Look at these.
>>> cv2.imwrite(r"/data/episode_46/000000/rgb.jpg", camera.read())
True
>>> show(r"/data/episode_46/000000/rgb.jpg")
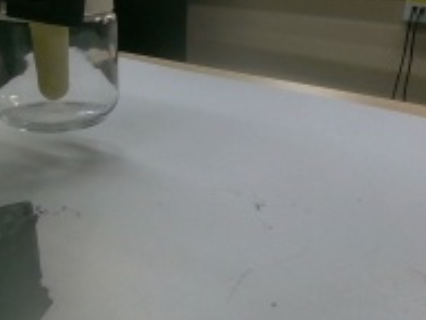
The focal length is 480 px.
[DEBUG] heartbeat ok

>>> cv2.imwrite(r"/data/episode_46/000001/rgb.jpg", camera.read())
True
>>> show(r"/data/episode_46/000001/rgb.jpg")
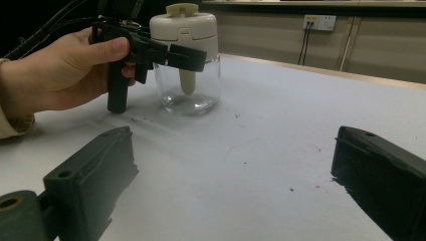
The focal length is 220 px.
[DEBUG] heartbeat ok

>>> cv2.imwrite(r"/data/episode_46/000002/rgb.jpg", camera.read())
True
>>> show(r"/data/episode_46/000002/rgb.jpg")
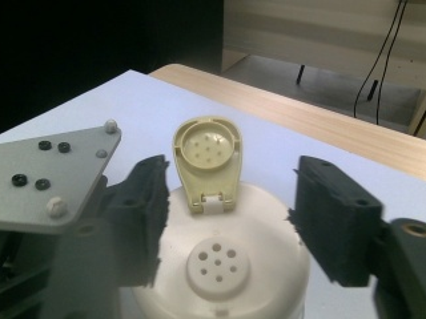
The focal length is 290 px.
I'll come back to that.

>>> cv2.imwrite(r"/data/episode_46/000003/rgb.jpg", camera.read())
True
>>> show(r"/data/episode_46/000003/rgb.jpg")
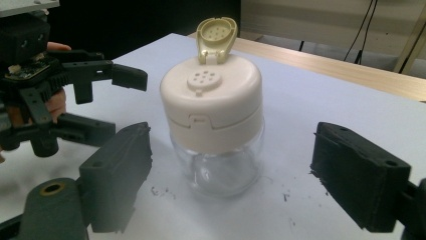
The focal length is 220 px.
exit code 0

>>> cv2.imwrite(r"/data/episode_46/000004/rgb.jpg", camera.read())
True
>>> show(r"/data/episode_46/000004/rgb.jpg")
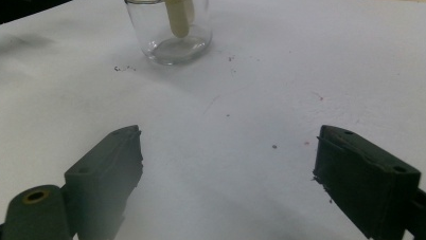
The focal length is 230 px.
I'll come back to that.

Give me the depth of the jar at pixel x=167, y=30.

23 cm

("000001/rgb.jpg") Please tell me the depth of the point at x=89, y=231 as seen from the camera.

6 cm

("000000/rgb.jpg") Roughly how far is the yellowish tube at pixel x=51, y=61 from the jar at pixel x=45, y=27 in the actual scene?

2 cm

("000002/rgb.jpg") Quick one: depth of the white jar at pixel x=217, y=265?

11 cm

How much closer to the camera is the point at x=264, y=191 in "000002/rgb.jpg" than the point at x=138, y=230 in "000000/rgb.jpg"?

12 cm

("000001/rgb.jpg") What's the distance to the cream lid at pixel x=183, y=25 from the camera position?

23 cm

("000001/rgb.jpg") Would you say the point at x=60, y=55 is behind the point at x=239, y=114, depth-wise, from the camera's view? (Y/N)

N

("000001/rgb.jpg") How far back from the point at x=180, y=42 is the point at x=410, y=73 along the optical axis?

93 cm

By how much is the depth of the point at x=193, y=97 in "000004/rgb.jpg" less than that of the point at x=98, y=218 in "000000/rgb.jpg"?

7 cm

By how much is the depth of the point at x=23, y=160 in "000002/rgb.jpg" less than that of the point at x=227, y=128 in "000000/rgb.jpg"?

31 cm

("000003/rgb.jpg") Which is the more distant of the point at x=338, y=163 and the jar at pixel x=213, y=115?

the jar at pixel x=213, y=115

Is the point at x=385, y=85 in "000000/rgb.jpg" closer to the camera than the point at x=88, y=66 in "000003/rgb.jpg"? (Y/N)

N

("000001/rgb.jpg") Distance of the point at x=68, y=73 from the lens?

22 cm

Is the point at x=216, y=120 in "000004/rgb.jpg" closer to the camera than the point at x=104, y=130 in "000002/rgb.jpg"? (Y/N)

N

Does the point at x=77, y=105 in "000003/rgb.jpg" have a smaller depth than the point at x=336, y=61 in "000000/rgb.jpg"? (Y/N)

Y

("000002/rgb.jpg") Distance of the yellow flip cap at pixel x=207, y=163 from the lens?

14 cm

